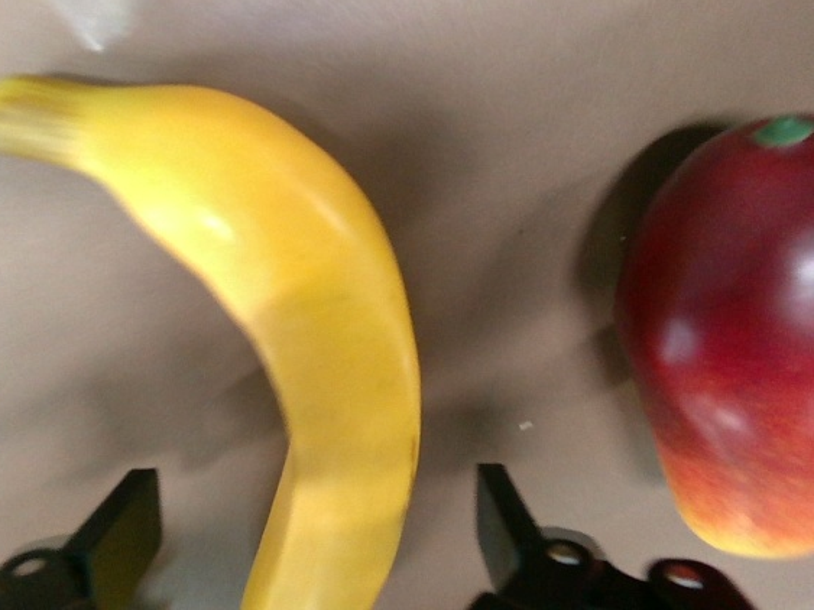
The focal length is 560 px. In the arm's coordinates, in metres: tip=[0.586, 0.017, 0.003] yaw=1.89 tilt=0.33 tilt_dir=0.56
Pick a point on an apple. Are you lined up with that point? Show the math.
Apple: pixel (716, 284)
Spot straight below the gripper: (320, 481)
Offset right in the image: about 0.084 m
Offset up in the image: about 0.072 m
Image right, in the arm's axes = (cos(yaw), sin(yaw)) = (cos(1.89), sin(1.89)) = (-0.314, 0.949)
Image up, in the arm's axes = (-sin(yaw), cos(yaw)) = (-0.949, -0.314)
Move = offset right * image right + offset up * image up = 0.084 * (-0.314, 0.949) + 0.072 * (-0.949, -0.314) = (-0.095, 0.057) m
Target = tip + move = (0.586, 0.017) + (-0.095, 0.057) = (0.491, 0.074) m
Distance to move = sqrt((-0.095)^2 + 0.057^2) = 0.111 m
Lined up (within 0.02 m)? 0.111 >= 0.02, so no
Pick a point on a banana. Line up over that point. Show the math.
Banana: pixel (217, 177)
Spot straight below the gripper: (320, 481)
Offset right in the image: about -0.017 m
Offset up in the image: about 0.096 m
Image right, in the arm's axes = (cos(yaw), sin(yaw)) = (cos(1.89), sin(1.89)) = (-0.314, 0.949)
Image up, in the arm's axes = (-sin(yaw), cos(yaw)) = (-0.949, -0.314)
Move = offset right * image right + offset up * image up = -0.017 * (-0.314, 0.949) + 0.096 * (-0.949, -0.314) = (-0.086, -0.046) m
Target = tip + move = (0.586, 0.017) + (-0.086, -0.046) = (0.500, -0.029) m
Distance to move = sqrt((-0.086)^2 + (-0.046)^2) = 0.098 m
Lined up already (within 0.02 m)? 0.098 >= 0.02, so no
